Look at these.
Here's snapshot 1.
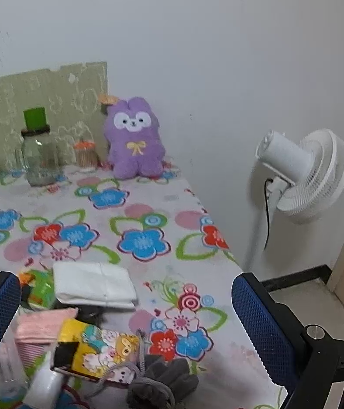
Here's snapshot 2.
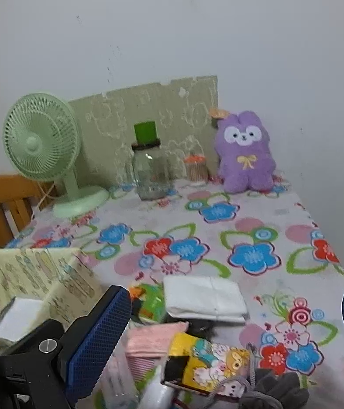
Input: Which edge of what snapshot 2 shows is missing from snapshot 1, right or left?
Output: left
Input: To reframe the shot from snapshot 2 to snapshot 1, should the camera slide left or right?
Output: right
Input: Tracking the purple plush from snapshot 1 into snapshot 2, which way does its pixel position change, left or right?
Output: right
